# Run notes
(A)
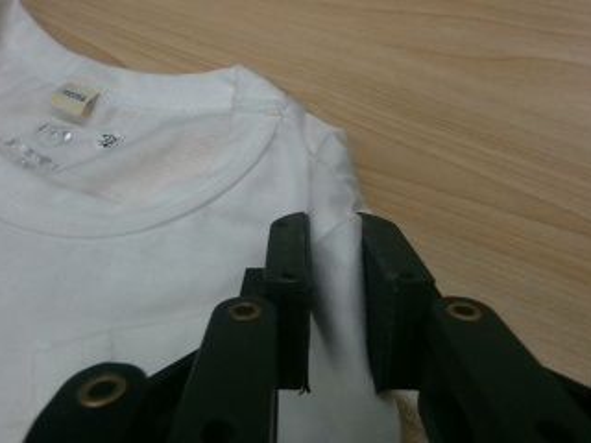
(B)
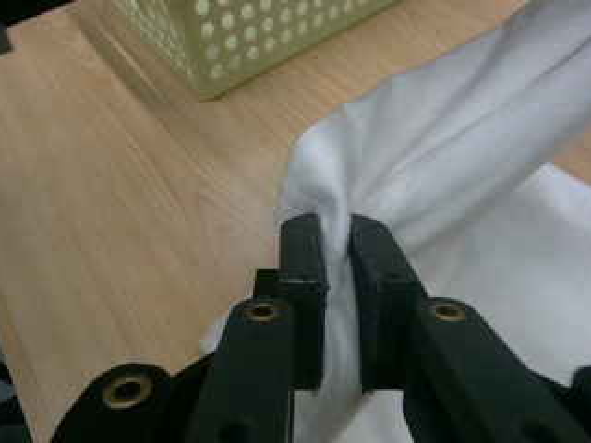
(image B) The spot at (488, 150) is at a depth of 13 cm.
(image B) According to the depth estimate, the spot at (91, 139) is 28 cm from the camera.
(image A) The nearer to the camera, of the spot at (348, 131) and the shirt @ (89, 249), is the shirt @ (89, 249).
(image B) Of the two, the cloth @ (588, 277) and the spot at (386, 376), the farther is the cloth @ (588, 277).
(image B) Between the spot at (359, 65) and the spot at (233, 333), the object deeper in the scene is the spot at (359, 65).
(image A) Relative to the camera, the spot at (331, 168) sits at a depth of 11 cm.
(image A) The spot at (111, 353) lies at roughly 9 cm from the camera.
